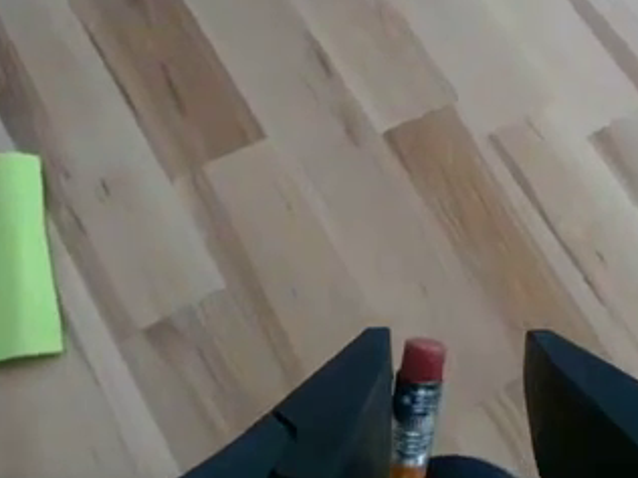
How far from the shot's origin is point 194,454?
0.233 metres

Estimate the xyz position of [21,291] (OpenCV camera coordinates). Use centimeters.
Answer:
(-10.3, 1.9, 24.6)

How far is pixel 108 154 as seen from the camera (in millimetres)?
270

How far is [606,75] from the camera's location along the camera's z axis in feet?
1.040

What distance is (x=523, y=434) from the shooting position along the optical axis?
0.811ft

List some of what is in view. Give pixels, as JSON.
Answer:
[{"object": "red eraser", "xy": [418, 364]}]

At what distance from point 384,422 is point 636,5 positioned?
334 mm

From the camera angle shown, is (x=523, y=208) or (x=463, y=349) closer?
(x=463, y=349)

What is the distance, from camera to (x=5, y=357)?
237 mm

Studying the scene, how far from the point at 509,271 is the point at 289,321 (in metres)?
0.095

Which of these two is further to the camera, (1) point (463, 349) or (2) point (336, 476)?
(1) point (463, 349)

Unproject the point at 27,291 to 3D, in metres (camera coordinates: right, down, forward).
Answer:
(-0.101, 0.019, 0.246)

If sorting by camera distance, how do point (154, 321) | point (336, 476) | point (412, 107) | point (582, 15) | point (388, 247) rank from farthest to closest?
point (582, 15), point (412, 107), point (388, 247), point (154, 321), point (336, 476)

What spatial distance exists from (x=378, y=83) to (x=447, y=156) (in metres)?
0.046

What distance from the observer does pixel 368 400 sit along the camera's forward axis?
78mm

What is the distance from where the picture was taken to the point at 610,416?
0.227 ft

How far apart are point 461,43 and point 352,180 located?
95mm

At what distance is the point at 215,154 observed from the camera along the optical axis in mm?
276
